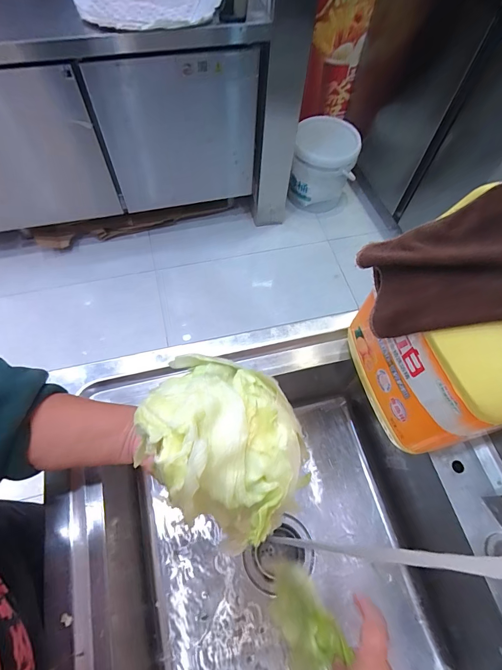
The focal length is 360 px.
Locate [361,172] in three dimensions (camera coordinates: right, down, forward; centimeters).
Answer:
(54.1, -79.5, 176.0)

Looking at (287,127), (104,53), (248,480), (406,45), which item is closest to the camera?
(248,480)

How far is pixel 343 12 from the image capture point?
1.299 metres

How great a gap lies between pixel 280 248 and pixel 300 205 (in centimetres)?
24.4

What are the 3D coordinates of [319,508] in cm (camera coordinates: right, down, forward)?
(11.9, 29.9, 62.2)

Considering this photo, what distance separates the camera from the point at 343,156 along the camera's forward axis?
1.485 meters

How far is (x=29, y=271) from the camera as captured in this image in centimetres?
150.4

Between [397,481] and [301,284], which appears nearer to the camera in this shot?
[397,481]

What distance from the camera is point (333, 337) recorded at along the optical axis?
1.765 feet

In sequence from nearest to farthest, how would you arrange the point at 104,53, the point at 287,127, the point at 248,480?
the point at 248,480 < the point at 104,53 < the point at 287,127

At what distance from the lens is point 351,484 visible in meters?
0.641

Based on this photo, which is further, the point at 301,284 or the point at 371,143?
the point at 371,143

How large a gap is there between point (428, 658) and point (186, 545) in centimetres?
39.3

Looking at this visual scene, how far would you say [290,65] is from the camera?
110.5 centimetres

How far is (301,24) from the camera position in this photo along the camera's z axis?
39.96 inches

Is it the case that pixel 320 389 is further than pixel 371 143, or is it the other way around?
pixel 371 143

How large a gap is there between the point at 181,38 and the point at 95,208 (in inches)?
27.49

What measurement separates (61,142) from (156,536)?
1.239 meters

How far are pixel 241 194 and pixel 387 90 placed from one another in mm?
777

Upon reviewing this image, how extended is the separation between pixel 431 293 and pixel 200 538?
0.517 meters

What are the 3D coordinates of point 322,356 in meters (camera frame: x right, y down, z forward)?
(0.105, 0.032, 0.526)

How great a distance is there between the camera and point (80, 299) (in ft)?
4.784

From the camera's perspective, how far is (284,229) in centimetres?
164.3
